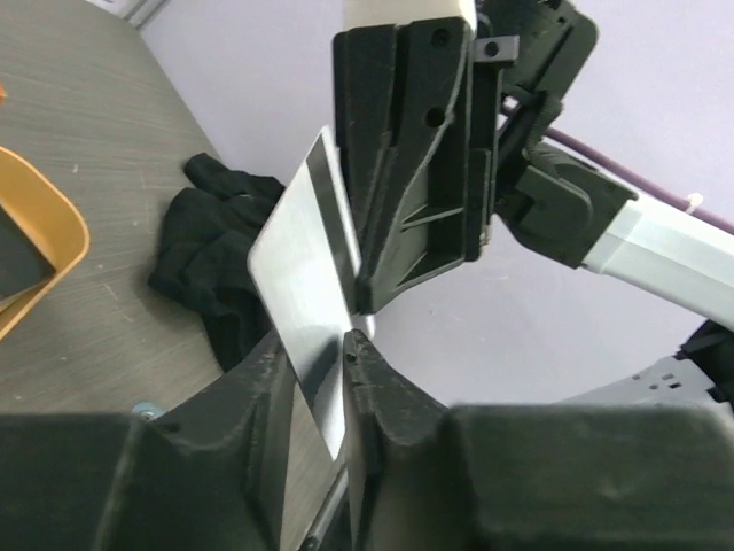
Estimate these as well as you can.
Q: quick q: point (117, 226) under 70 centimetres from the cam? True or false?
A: True
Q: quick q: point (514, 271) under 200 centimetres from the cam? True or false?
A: True
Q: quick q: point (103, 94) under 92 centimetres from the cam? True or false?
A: True
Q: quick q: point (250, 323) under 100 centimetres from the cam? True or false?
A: True
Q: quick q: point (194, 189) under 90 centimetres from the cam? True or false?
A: True
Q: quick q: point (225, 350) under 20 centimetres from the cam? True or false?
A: False
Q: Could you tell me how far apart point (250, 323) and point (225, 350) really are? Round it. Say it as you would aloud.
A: Four centimetres
